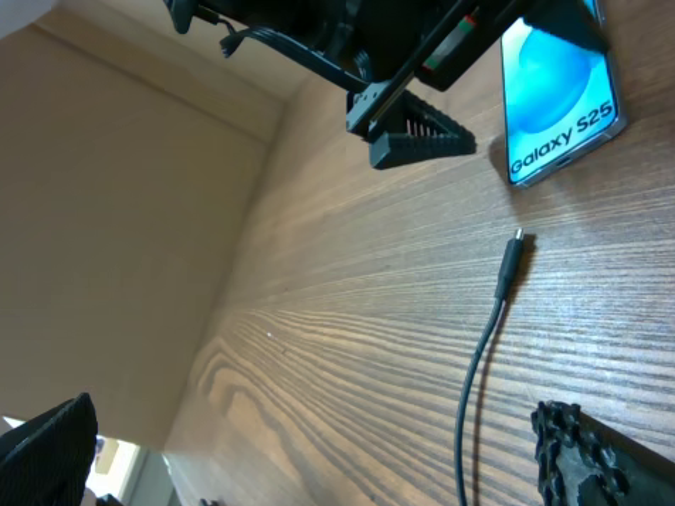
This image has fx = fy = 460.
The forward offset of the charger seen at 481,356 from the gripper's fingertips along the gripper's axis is 13.5 centimeters.
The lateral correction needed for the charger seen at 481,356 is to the right.
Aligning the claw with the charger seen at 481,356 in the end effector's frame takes 8.9 centimeters to the right and 8.5 centimeters down.
